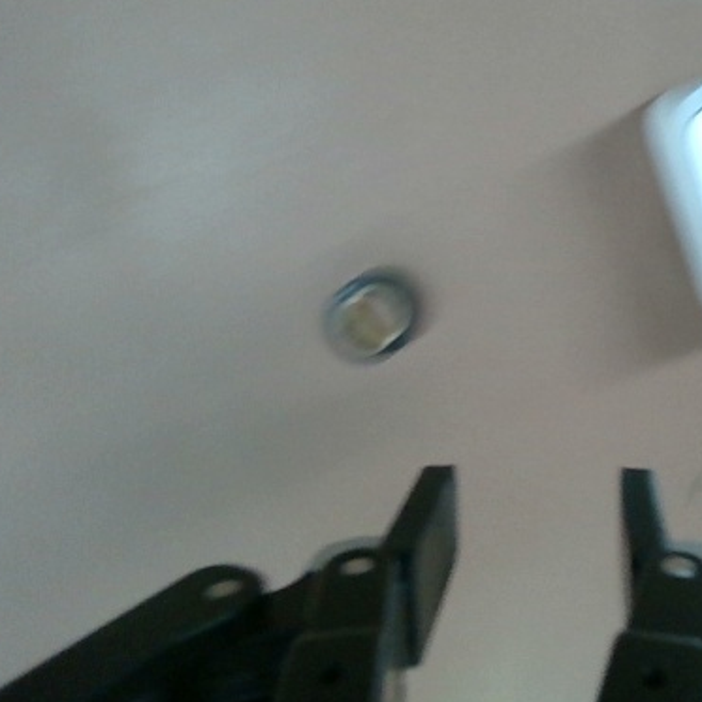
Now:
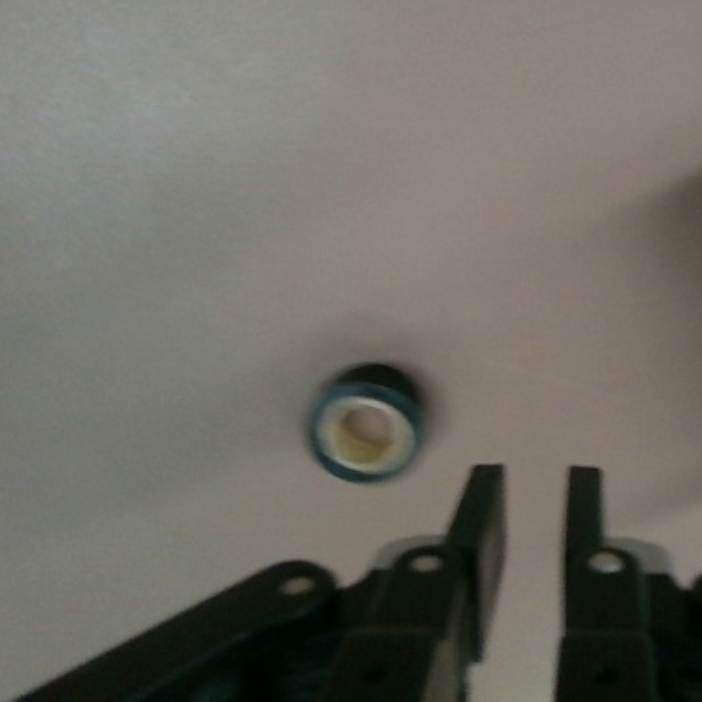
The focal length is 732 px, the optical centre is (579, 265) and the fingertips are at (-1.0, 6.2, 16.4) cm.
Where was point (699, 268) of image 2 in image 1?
[607, 199]
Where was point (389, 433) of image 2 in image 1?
[390, 321]
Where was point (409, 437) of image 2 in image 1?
[405, 324]
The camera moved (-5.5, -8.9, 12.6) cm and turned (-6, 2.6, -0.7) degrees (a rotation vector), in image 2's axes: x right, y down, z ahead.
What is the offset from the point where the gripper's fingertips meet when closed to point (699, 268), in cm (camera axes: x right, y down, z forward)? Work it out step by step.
Match in image 1: (607, 199)
Lens distortion: small
Corrected for the turn = (607, 199) rotated by (6, -2.6, 0.7) degrees = (575, 121)
Parallax in y = 121 - 268 = -147 px
Pixels from centre = 121 - 265 = -144 px
Depth = (focal length * move down - pixels from centre * move ahead) / parallax = (732 * (-8.9) - (-144) * 12.6) / (-147) = (-6514.8 - (-1814.4)) / (-147) = -4700.4 / (-147) = 32.0 cm
Right of the camera = (x - centre x) * depth / focal length = (699 - 579) * 32.0 / 732 = 5.2 cm
Down from the camera = (y - centre y) * depth / focal length = (268 - 265) * 32.0 / 732 = 0.1 cm
Offset = (right, down, depth) - fingertips = (5.2, 0.1, 32.0) - (-1.0, 6.2, 16.4) = (6.2, -6.1, 15.6) cm
Would the fingertips close on that exact spot? no
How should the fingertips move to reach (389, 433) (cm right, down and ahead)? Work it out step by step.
Match in image 1: (390, 321)
Lens distortion: small
Corrected for the turn = (390, 321) rotated by (6, -2.6, 0.7) degrees = (354, 242)
Parallax in y = 242 - 433 = -191 px
Pixels from centre = 242 - 265 = -23 px
Depth = (focal length * move down - pixels from centre * move ahead) / parallax = (732 * (-8.9) - (-23) * 12.6) / (-191) = (-6514.8 - (-289.8)) / (-191) = -6225 / (-191) = 32.6 cm
Right of the camera = (x - centre x) * depth / focal length = (389 - 579) * 32.6 / 732 = -8.5 cm
Down from the camera = (y - centre y) * depth / focal length = (433 - 265) * 32.6 / 732 = 7.5 cm
Offset = (right, down, depth) - fingertips = (-8.5, 7.5, 32.6) - (-1.0, 6.2, 16.4) = (-7.5, 1.3, 16.2) cm
Would the fingertips close on that exact spot? no
